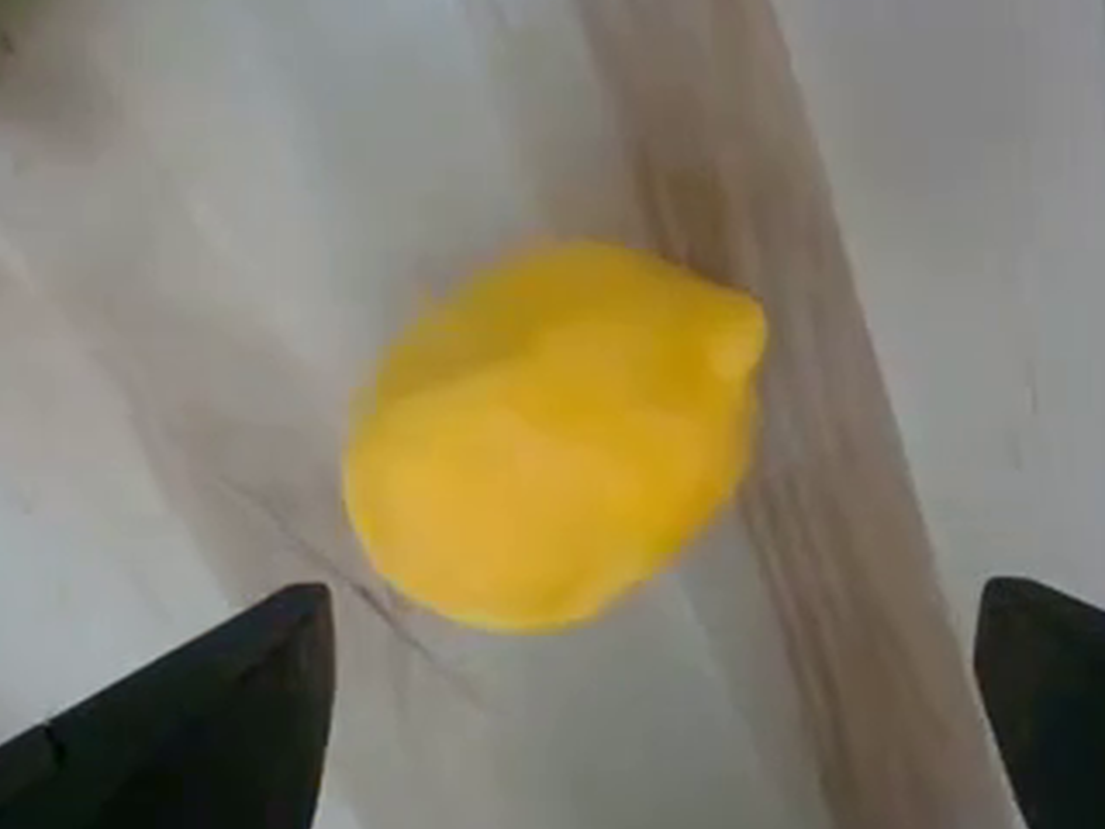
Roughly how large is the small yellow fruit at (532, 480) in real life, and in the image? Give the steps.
True span ~ 6.0 cm
Endpoints: (469, 628), (631, 250)
Apparent span = sqrt((631 - 469)**2 + (628 - 250)**2) = 411 px
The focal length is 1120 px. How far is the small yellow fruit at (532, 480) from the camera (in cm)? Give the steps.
Distance = focal length * true span / apparent span = 1120 * 6.0 / 411 = 16.4 cm
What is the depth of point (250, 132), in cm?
18.0
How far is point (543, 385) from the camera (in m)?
0.15
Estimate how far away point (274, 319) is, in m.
0.20
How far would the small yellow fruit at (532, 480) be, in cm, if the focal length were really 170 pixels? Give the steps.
Distance = focal length * true span / apparent span = 170 * 6.0 / 411 = 2.5 cm
